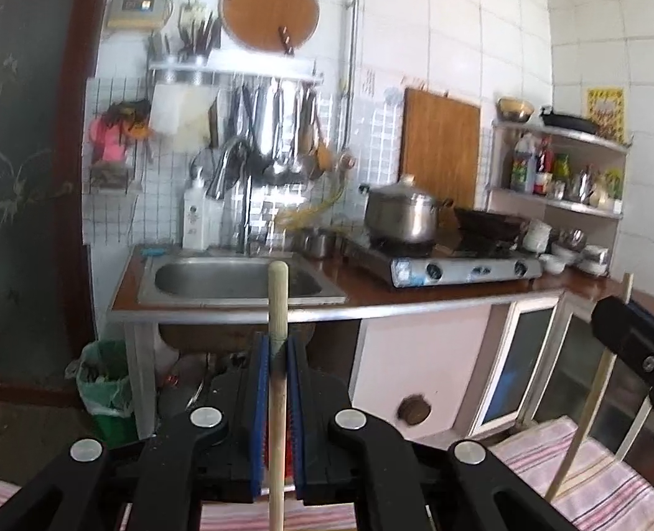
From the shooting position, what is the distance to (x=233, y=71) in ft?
3.729

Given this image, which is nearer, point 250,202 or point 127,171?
point 127,171

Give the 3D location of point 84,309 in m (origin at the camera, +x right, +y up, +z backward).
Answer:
(-0.909, -0.179, -1.240)

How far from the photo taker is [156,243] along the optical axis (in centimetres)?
126.2

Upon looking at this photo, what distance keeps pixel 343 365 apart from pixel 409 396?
1.086 ft

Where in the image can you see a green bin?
(105, 383)

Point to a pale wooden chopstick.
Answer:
[276, 451]

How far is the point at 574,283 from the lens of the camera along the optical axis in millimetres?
1409

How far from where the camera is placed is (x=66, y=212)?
3.699 feet

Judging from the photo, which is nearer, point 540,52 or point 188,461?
point 188,461

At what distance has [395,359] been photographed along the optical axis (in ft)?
3.642

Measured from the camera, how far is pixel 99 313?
4.128 feet

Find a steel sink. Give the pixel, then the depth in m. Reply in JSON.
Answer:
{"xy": [236, 280], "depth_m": 1.057}

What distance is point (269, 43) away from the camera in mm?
1197

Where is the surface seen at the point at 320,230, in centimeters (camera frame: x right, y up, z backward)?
(-2.4, 12.6, -139.9)

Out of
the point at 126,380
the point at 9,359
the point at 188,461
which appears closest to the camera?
the point at 188,461

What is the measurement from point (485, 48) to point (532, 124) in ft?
1.431

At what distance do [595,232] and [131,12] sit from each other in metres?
2.253

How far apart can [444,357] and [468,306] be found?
23.1 cm

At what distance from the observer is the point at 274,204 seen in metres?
1.338
